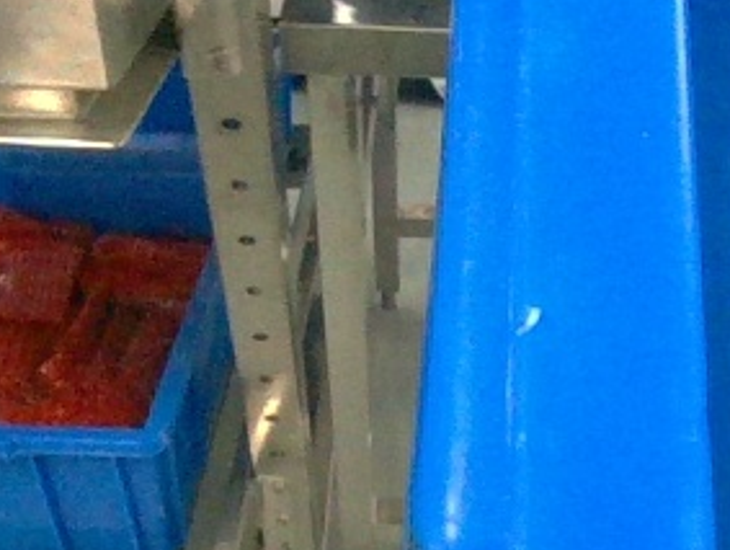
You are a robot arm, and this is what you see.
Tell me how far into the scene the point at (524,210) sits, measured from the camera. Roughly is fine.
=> 8 centimetres
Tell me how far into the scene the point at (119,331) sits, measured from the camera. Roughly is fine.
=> 108 centimetres
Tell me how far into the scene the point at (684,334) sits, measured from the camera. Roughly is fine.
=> 7 centimetres
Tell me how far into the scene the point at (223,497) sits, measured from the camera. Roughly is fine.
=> 96 centimetres
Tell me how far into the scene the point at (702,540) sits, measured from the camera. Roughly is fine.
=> 7 centimetres
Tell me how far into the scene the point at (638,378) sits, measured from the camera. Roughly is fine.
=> 7 centimetres
